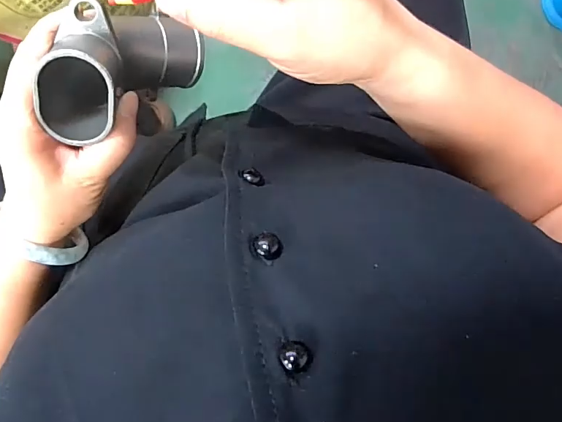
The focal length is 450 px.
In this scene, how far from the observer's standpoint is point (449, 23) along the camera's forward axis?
41.2cm

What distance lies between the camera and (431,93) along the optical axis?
19.3cm

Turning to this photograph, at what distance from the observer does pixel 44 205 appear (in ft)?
0.692

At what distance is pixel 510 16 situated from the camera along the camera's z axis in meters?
0.904

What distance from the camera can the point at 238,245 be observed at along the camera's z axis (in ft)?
0.535

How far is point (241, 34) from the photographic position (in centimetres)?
15.4
